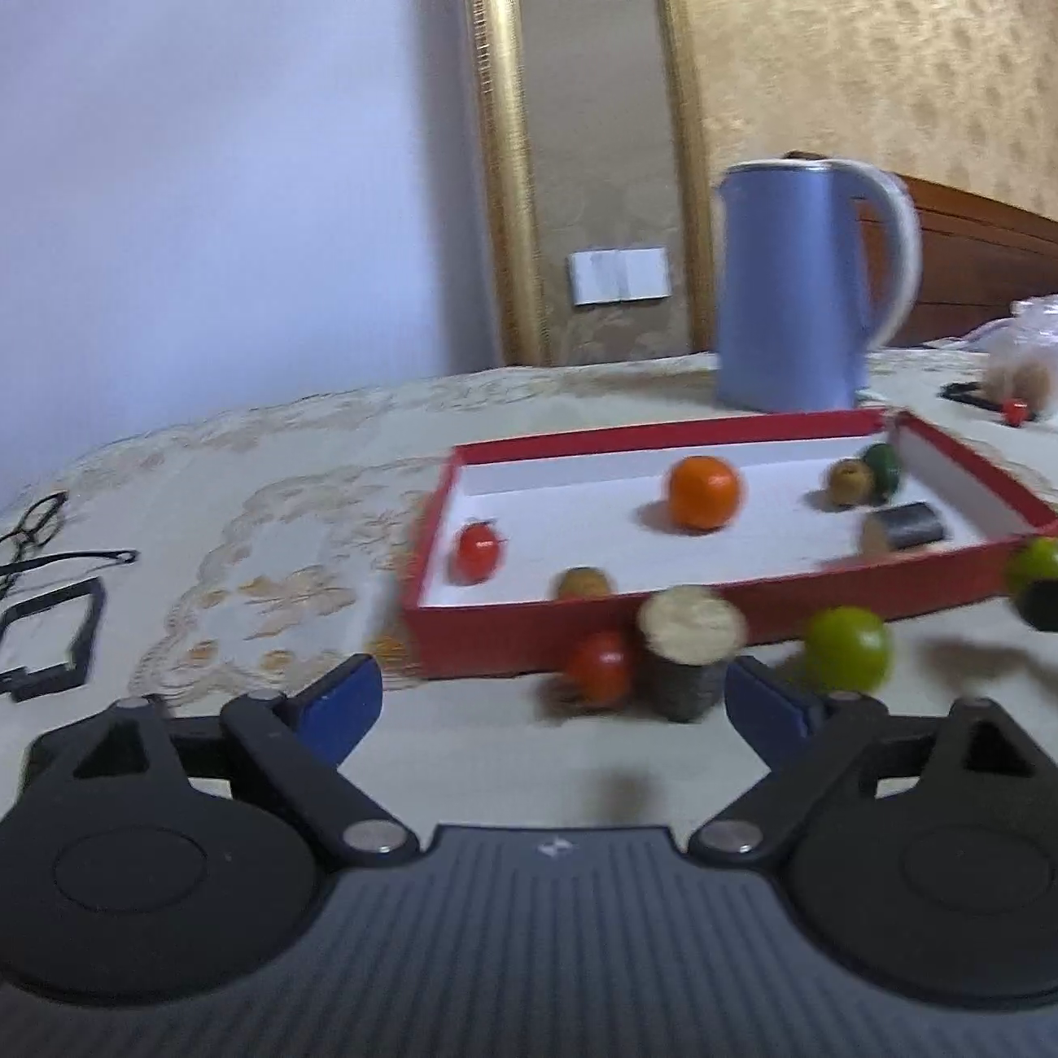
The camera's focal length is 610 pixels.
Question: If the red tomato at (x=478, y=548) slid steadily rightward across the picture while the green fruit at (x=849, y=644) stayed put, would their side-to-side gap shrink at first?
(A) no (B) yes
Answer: B

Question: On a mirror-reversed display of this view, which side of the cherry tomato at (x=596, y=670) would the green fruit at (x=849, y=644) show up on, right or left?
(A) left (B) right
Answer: A

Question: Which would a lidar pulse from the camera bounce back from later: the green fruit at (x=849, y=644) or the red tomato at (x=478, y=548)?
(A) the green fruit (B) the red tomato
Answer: B

